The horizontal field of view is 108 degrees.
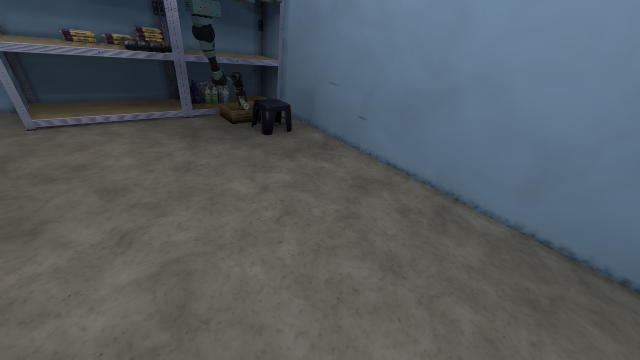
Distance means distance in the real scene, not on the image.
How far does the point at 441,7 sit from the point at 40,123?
2428 millimetres

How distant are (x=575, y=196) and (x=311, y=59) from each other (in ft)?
6.169

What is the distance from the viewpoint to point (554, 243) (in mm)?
1098

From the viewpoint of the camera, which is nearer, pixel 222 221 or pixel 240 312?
pixel 240 312

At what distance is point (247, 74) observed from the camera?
254.6 cm

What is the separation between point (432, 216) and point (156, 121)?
205.5 centimetres

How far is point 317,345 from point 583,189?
1.238m

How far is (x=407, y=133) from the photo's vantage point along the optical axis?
1507 mm

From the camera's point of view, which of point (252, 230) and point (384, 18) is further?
point (384, 18)

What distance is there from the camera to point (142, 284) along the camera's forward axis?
711 millimetres

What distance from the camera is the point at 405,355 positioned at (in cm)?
63.9

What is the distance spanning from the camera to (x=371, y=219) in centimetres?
112.6

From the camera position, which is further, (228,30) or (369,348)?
(228,30)

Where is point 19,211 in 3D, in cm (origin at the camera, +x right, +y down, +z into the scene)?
(-114.3, 12.0, 88.9)

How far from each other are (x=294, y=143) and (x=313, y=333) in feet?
4.465

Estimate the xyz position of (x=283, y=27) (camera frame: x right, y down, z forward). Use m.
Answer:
(-0.336, -1.405, 2.153)

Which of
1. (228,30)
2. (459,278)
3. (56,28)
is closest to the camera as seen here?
(459,278)

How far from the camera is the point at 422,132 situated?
1.433m

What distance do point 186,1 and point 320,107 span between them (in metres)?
1.119

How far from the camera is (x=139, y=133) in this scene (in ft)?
5.242

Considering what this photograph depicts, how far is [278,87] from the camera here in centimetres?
243.6

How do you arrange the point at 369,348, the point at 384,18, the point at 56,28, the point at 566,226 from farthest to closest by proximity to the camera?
the point at 56,28
the point at 384,18
the point at 566,226
the point at 369,348

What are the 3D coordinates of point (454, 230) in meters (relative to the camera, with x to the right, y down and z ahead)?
(0.654, 0.246, 1.137)
